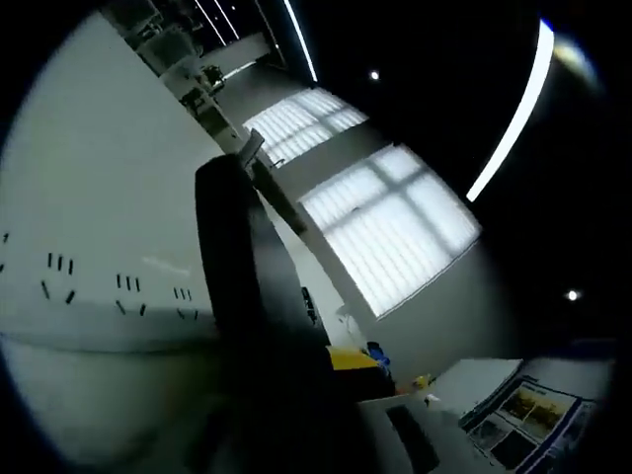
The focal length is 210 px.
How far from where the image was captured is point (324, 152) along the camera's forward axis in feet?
9.228

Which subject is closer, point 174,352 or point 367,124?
point 174,352

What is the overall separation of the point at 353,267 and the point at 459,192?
1.750 metres

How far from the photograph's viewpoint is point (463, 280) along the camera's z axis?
6.189 ft

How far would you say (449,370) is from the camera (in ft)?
4.090

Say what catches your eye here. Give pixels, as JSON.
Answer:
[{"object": "folder", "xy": [242, 257]}]

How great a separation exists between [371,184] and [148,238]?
8.693ft

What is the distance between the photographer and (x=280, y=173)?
2889 mm

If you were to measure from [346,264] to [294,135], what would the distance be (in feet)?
7.633

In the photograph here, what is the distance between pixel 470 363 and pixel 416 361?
2.645ft

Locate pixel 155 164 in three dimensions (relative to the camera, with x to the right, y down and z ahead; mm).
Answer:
(-168, -91, 161)

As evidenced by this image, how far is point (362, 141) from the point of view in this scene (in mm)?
2711

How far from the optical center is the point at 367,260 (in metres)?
2.241

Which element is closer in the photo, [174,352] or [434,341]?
[174,352]

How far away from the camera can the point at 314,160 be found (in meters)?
2.811

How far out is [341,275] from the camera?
2.271m

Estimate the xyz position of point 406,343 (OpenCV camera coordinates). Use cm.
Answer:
(96.0, 96.6, 187.4)
